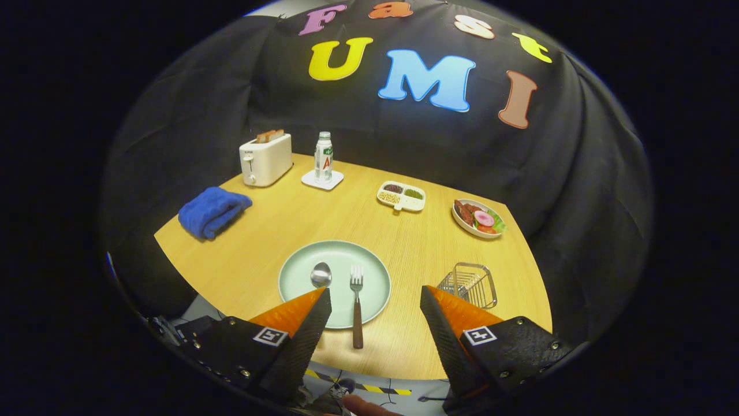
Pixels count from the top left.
**Now determine: pixel (464, 237) or pixel (247, 325), which is farther from the camera?**
Pixel (464, 237) is more distant.

**How far into the scene is pixel (267, 110), counting from the camera?**
Roughly 80.6 cm.

**is pixel (422, 230) further away than 23 cm from cam**
Yes.

**Find the real distance, not the image one, between pixel (332, 315) and pixel (298, 223).**
Just about 28.5 cm.

**Pixel (267, 110) to pixel (422, 230), how far?**
Looks like 110.7 cm.

**How far does pixel (484, 144) lie from the point of view of this shot?**
About 63.8 cm.

